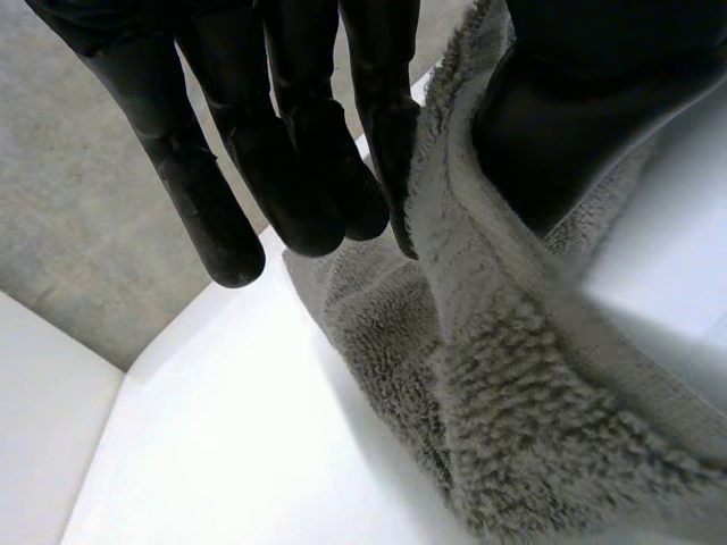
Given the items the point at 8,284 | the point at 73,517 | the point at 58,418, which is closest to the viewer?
the point at 73,517

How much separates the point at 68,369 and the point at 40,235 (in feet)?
0.55

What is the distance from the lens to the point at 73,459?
420 mm

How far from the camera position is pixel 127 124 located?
1.743 feet

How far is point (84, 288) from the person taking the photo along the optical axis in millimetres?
568

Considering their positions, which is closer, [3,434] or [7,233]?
[3,434]

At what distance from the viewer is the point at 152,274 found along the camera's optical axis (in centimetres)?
58.8

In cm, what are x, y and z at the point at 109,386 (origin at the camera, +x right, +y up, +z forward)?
(-31.6, -13.7, 54.8)

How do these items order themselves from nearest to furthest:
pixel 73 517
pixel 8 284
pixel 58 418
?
pixel 73 517 → pixel 58 418 → pixel 8 284

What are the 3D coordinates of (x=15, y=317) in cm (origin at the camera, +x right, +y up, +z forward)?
(-40.9, -4.8, 51.7)

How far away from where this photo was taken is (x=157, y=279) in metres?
0.59

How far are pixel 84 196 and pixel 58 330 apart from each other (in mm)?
173

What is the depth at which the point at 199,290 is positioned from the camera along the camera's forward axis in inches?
24.03

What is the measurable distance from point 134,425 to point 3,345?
0.18 meters

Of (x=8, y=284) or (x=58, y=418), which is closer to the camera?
(x=58, y=418)

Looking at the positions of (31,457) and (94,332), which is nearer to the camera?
(31,457)

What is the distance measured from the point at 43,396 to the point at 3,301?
0.15m

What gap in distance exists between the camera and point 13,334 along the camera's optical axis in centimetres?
49.1

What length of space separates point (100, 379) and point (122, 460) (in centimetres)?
19.9

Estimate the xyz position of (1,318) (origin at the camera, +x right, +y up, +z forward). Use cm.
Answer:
(-40.9, -4.8, 49.7)

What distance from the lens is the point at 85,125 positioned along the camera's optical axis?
1.699 feet

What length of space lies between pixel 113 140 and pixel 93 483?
37.9 cm

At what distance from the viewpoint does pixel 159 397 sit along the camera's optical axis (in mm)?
431
